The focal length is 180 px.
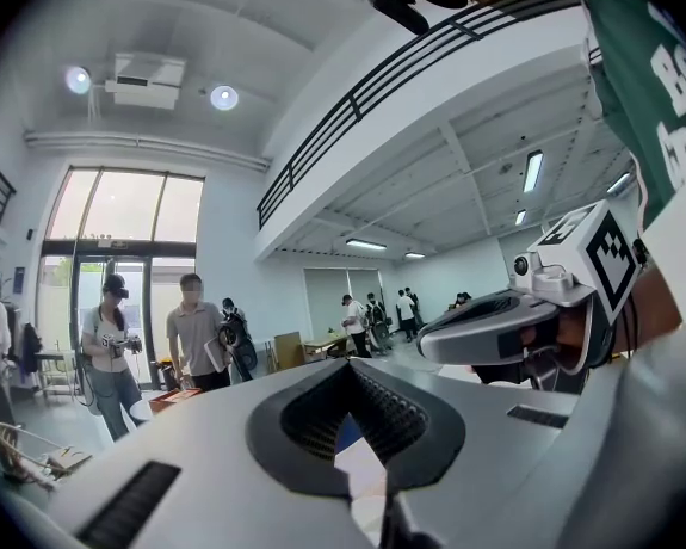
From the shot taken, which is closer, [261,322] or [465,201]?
[465,201]

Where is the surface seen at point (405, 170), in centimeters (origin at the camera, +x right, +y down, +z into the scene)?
(70.9, -119.9, 182.3)

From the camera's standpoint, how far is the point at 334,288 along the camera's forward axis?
4.589 metres

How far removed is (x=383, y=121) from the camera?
1.193m

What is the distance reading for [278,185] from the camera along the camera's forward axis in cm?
295.7

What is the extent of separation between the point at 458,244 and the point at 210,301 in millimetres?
6178

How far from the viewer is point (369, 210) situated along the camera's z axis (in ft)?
8.890

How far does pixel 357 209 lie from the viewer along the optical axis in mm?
2635

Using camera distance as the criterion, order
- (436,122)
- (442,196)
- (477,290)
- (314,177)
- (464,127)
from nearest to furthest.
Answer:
(436,122) → (464,127) → (314,177) → (442,196) → (477,290)

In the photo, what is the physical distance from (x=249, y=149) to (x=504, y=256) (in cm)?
709.8

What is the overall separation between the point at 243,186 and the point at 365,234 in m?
2.960

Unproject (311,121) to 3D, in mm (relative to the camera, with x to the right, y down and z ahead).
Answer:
(-517, -2520, 2393)

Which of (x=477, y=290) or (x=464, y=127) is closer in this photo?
(x=464, y=127)

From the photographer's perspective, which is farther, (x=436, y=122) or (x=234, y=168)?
(x=234, y=168)

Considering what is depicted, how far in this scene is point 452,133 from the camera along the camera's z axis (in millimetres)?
1132

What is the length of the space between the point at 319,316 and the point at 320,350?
2.779 feet

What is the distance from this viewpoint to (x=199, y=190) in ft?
10.087

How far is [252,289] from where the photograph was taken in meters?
3.273

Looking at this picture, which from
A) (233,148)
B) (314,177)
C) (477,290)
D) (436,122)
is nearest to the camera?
(436,122)

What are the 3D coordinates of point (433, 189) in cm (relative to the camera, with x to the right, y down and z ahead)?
(122.4, -115.6, 213.7)

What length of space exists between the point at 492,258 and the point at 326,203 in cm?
481.3

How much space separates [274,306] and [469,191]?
13.287ft

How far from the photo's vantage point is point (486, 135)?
1253 millimetres
